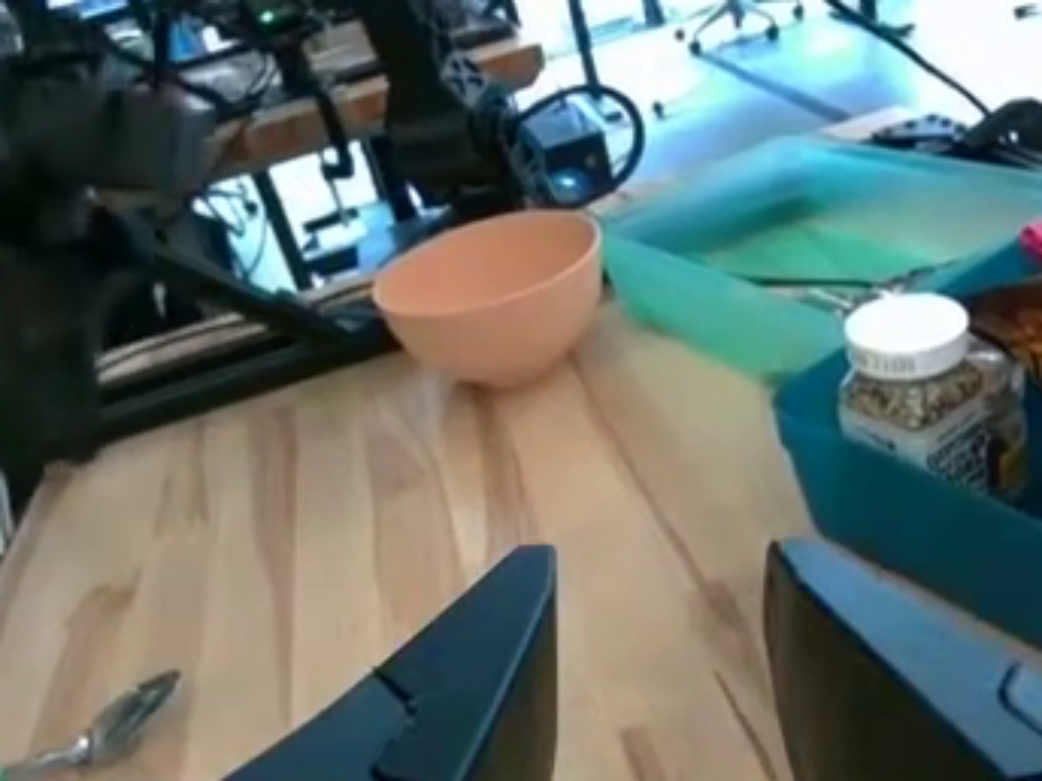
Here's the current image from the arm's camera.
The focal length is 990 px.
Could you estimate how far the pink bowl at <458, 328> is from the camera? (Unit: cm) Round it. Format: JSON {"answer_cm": 58}
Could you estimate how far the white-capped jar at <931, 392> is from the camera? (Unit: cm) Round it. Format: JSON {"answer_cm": 36}
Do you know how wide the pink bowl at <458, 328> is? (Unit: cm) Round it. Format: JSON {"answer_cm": 13}
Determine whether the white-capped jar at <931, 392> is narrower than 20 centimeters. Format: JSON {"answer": true}
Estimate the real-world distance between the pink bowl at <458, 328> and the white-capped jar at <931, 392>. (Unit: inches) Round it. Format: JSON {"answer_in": 12}
